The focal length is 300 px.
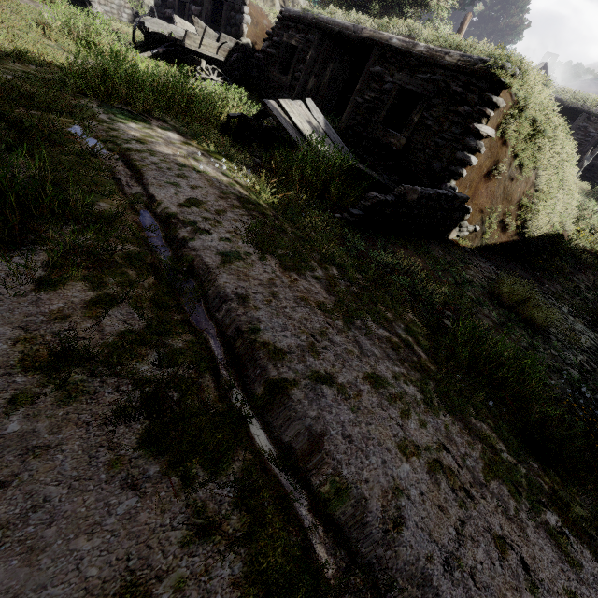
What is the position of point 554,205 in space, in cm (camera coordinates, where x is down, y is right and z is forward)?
(-252, 686, 802)

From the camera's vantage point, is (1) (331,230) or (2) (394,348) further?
(1) (331,230)

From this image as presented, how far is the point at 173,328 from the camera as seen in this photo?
1.92 metres

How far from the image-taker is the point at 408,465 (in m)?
1.84

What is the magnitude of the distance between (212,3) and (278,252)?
15.0 metres

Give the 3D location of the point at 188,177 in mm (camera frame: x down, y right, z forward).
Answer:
(-1511, -1372, 3705)

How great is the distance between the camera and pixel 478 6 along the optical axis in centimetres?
4000

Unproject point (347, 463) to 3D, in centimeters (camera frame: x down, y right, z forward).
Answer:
(95, 28, 172)

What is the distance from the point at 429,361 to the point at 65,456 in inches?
102

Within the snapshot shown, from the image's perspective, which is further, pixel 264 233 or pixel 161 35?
pixel 161 35

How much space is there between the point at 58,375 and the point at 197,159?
361cm

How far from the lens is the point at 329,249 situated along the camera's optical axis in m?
3.66

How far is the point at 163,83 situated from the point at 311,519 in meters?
7.18

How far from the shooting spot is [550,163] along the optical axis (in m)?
7.41

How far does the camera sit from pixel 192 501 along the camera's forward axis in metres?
1.31

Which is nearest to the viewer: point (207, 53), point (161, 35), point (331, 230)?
point (331, 230)

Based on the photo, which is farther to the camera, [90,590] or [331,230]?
[331,230]

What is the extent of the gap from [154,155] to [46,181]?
176 centimetres

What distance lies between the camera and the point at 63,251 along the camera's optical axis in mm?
2084

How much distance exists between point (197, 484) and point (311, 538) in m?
0.59

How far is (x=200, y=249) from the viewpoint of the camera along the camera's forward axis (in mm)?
2727

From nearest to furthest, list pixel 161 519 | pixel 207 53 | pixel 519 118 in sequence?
pixel 161 519 → pixel 519 118 → pixel 207 53

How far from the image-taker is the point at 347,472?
1.69 m
